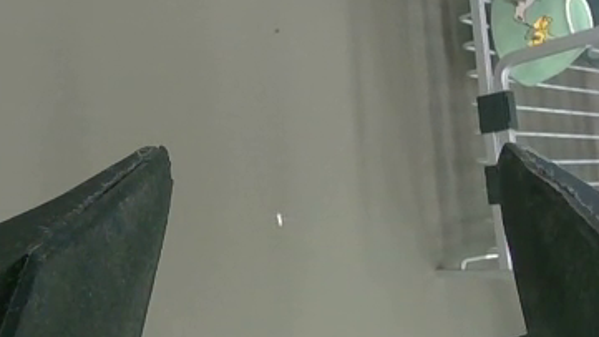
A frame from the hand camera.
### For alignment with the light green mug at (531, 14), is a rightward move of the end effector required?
Yep

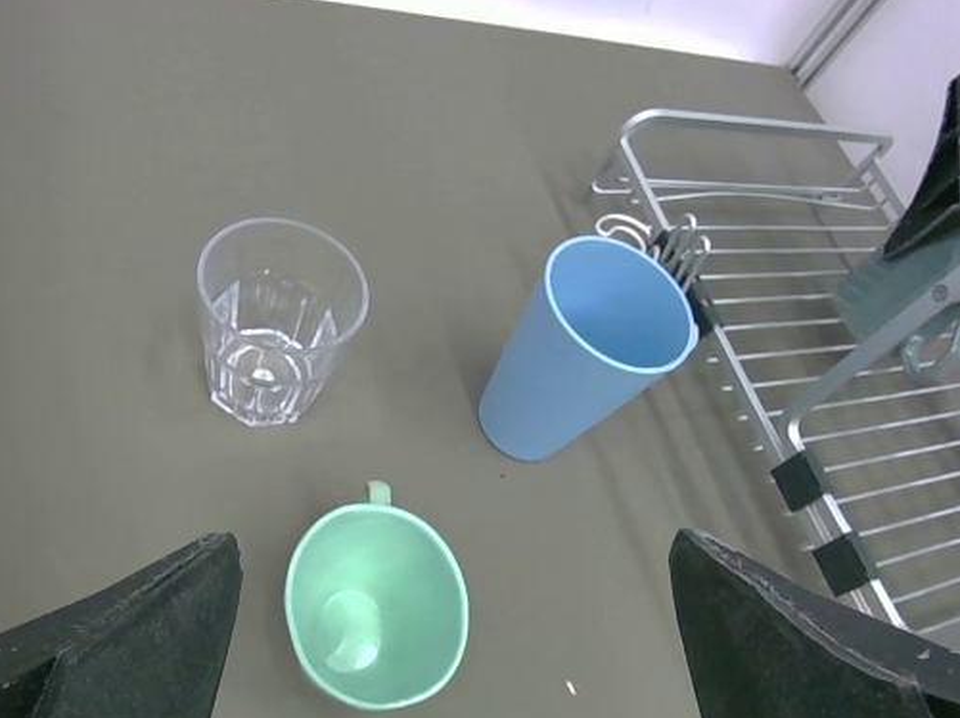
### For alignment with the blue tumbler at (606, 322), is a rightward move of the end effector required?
Yep

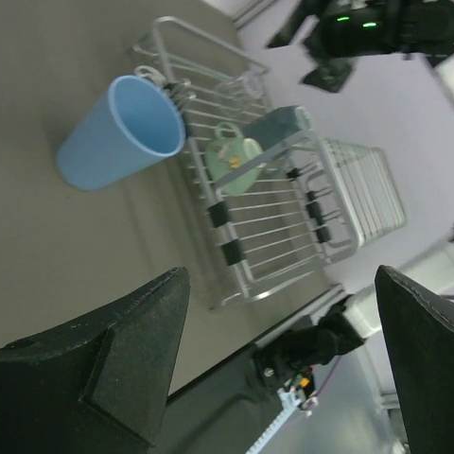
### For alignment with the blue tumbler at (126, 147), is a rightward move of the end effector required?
Nope

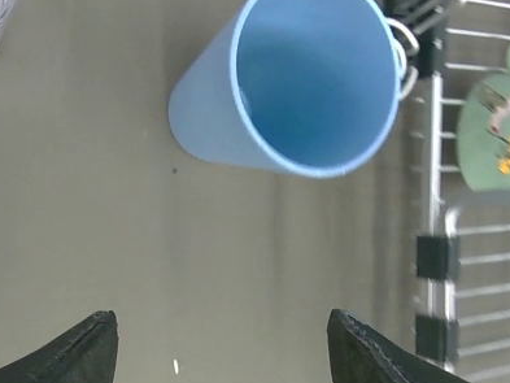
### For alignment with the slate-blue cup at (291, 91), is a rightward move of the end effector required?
Yep

